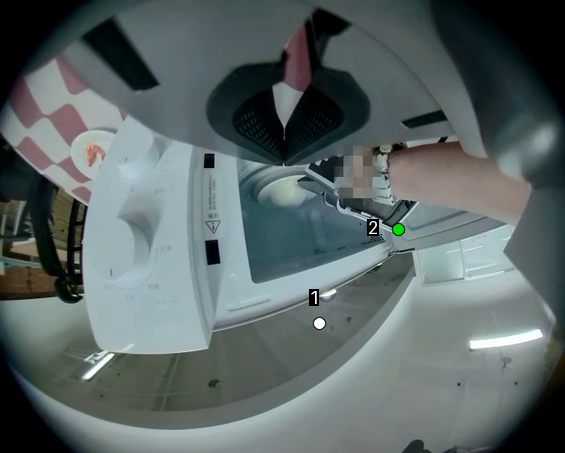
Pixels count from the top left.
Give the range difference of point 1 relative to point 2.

about 306.7 cm

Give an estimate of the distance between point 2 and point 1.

about 422.6 cm

